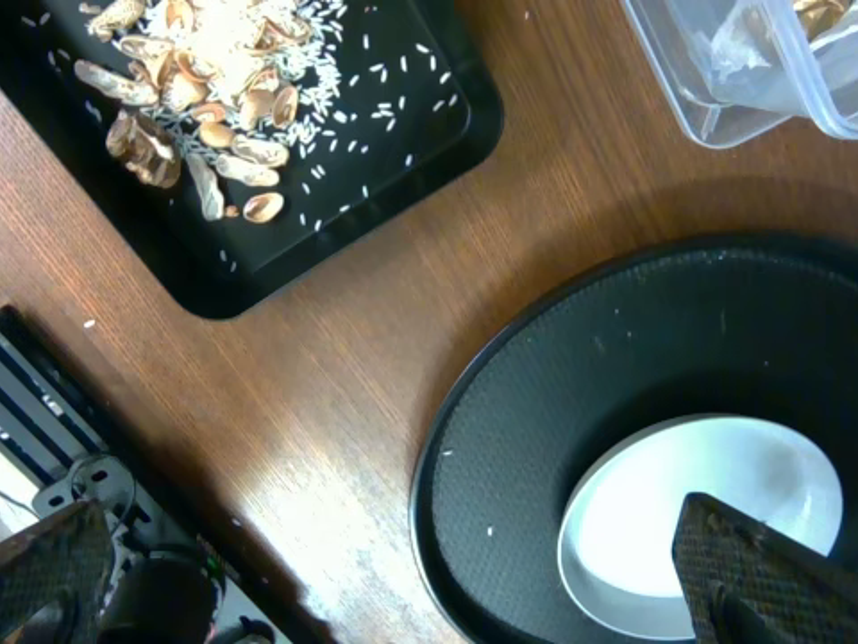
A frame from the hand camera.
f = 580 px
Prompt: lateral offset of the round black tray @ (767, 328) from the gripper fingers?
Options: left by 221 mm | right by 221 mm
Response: right by 221 mm

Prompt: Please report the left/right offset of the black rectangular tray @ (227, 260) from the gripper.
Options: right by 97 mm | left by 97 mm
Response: left by 97 mm

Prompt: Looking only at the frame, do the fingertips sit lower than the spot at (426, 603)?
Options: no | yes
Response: no

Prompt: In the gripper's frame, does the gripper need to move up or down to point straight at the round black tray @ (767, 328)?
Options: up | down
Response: down

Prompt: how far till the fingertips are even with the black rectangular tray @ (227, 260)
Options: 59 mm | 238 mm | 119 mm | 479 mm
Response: 238 mm

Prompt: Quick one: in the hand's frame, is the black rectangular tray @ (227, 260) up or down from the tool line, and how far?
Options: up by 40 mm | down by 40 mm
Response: down by 40 mm

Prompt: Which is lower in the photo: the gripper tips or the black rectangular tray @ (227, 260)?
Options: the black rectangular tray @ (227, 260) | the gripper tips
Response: the gripper tips

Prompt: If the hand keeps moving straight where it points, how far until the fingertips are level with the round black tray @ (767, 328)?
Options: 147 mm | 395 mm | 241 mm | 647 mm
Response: 241 mm

